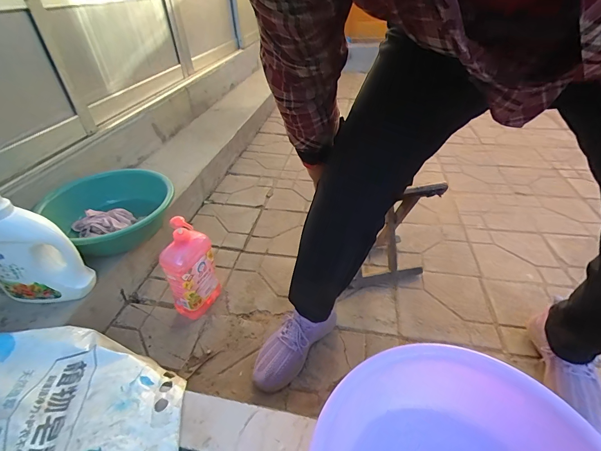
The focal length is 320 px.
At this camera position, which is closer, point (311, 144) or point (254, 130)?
point (311, 144)

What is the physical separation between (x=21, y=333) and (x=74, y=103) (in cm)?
73.3

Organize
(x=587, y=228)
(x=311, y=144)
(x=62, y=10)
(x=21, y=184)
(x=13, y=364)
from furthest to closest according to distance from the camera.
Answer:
(x=587, y=228), (x=62, y=10), (x=21, y=184), (x=13, y=364), (x=311, y=144)

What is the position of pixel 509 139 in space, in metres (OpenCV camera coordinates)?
(1.083, -0.447, 1.643)

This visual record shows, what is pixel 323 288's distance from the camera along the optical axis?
1.968 ft

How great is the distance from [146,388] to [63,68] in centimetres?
100.1

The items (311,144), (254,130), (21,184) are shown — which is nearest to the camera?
(311,144)

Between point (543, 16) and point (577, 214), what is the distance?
132.5 cm

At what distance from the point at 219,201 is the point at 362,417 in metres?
1.03

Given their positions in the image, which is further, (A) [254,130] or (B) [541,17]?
(A) [254,130]

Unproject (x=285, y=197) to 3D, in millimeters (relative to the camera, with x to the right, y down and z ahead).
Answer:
(-61, -113, 1293)

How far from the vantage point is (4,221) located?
611 mm

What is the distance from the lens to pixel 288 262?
962 mm

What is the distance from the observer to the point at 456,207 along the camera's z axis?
1176 mm

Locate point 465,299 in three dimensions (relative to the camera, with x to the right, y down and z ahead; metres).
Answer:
(0.447, 0.200, 0.856)

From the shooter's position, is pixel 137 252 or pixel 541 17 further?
pixel 137 252

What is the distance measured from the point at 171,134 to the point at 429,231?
1216 millimetres

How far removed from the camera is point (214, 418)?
1.667 feet

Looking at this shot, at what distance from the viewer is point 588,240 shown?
105.3 cm

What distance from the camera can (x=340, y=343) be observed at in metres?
0.75

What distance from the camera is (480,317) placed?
2.641 feet

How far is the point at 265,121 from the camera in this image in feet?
6.68

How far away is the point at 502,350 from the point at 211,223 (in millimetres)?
962
